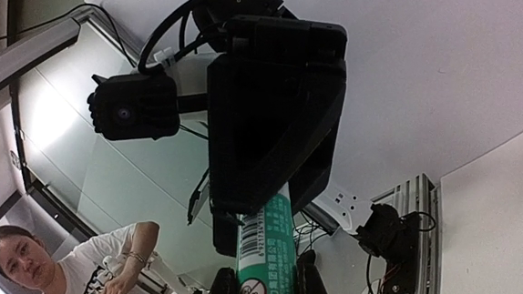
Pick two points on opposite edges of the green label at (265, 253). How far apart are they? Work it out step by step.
True span ≈ 1.7 cm
Edge pixels: (237, 254), (294, 253)
Span in the image = sqrt((294 - 237)^2 + (254 - 253)^2) = 57 px
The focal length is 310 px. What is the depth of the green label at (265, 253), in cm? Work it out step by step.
Distance = focal length * true span / span in the image = 310 * 1.7 / 57 = 9.2 cm
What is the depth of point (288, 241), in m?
0.096
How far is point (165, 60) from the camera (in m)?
0.183
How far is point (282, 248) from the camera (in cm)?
9.1
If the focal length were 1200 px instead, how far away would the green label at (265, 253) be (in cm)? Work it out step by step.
Distance = focal length * true span / span in the image = 1200 * 1.7 / 57 = 35.8 cm
